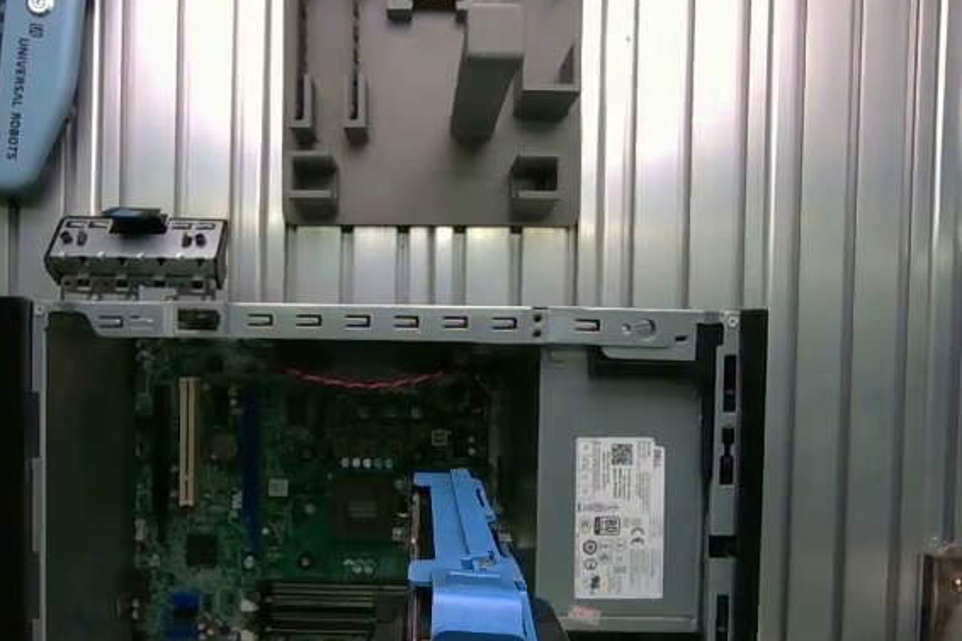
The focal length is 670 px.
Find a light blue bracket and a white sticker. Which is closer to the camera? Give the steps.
Light blue bracket: pixel (471, 614), depth ≈ 12.5 cm
White sticker: pixel (622, 516), depth ≈ 32.0 cm
Comparison: 12.5 < 32.0
Answer: light blue bracket
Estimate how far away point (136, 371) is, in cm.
45.8
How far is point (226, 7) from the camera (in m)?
0.472
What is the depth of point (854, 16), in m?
0.473
